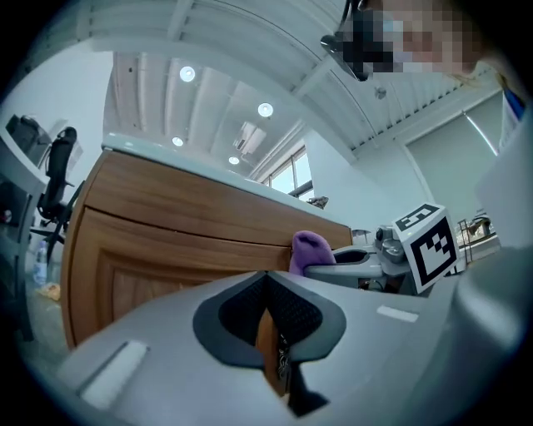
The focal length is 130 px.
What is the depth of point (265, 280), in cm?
9.8
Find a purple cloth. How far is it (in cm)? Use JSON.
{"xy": [311, 249], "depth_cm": 16.4}
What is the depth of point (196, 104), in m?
3.192
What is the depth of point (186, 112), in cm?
341.6
